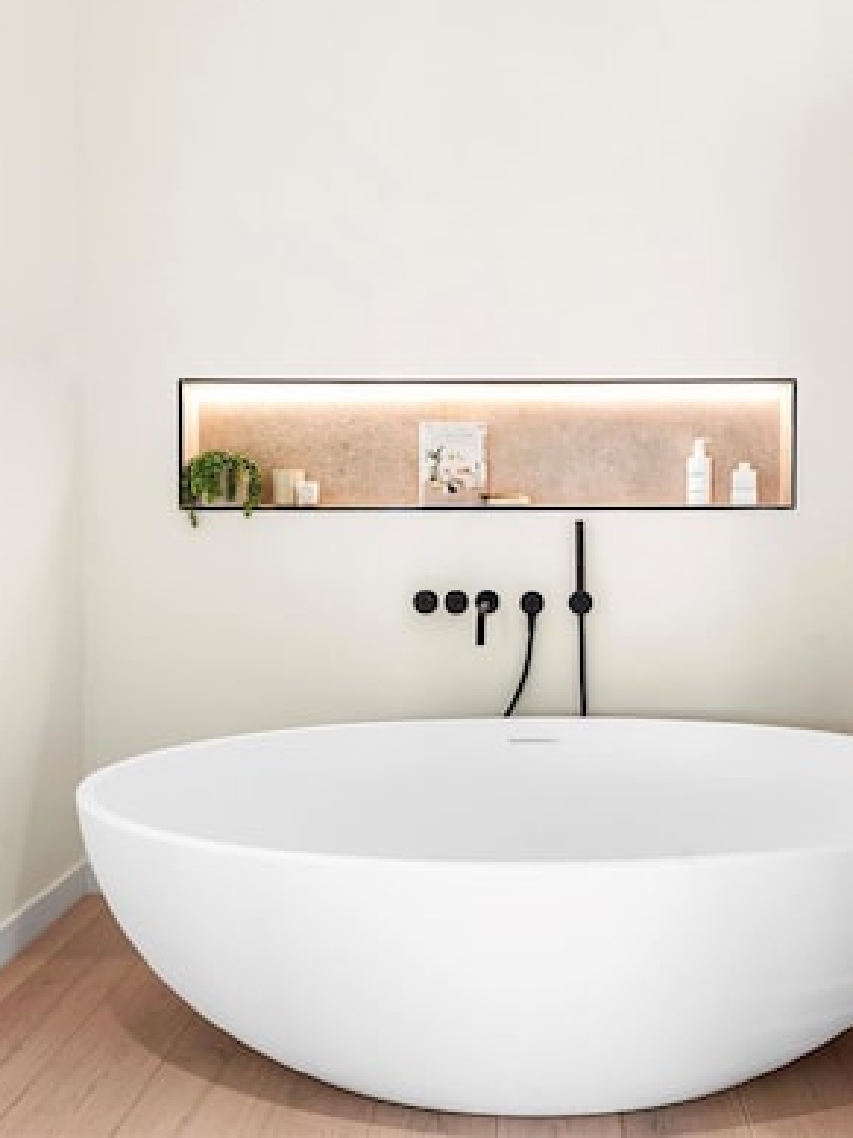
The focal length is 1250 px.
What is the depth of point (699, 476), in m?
3.361
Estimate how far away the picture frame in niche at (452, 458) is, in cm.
342.4
